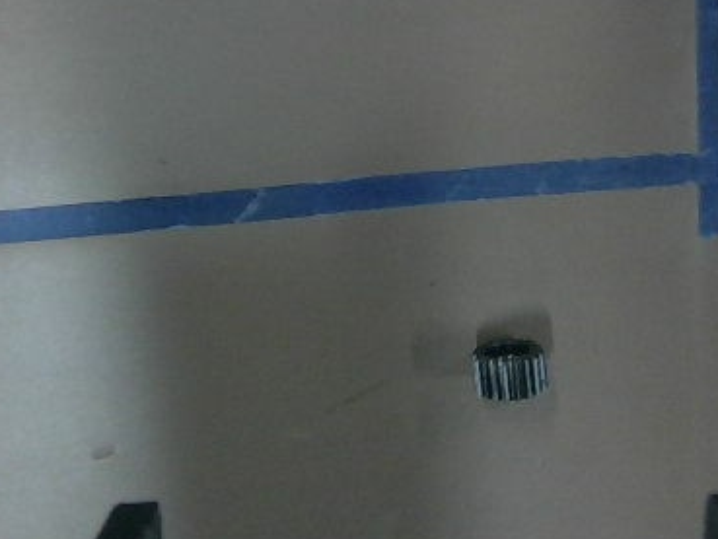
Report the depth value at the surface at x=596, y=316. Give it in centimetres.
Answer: 27.9 centimetres.
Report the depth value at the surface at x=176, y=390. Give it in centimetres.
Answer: 28.2 centimetres.
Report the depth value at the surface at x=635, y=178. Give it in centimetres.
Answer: 27.0 centimetres.
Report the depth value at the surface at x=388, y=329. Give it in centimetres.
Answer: 27.9 centimetres.
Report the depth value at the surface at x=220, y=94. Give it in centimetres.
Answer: 26.1 centimetres.
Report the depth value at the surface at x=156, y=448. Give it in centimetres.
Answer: 28.6 centimetres.
